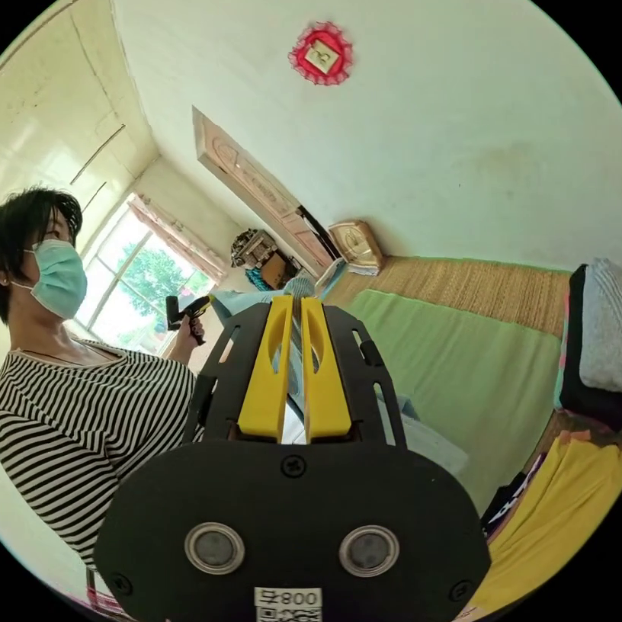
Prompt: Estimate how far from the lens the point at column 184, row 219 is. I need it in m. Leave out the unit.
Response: 2.865

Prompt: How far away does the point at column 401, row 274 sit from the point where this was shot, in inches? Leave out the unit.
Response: 47.3

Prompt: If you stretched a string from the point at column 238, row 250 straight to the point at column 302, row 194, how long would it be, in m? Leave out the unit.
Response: 1.683

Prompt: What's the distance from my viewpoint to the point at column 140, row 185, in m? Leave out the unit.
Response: 2.415

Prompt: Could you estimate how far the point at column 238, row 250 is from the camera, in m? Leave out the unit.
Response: 2.826

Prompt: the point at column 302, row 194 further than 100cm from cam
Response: Yes.

